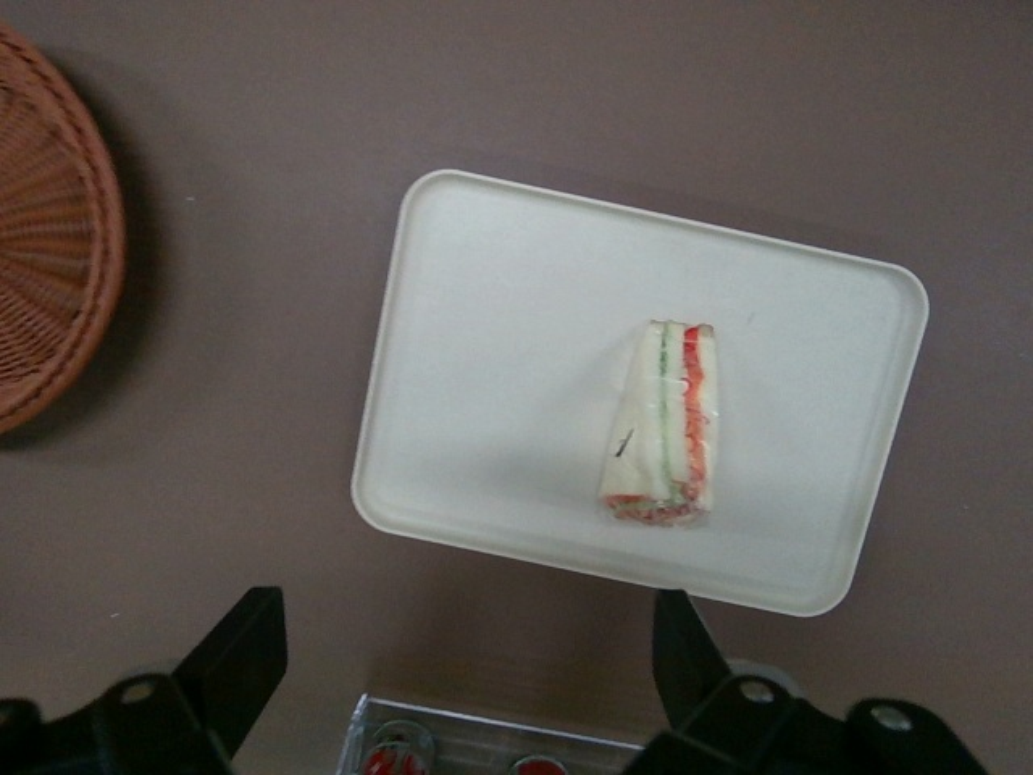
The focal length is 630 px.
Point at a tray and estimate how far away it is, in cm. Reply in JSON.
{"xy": [485, 372], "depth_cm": 45.4}
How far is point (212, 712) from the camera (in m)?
0.114
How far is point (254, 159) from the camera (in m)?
0.442
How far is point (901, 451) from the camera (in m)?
0.455
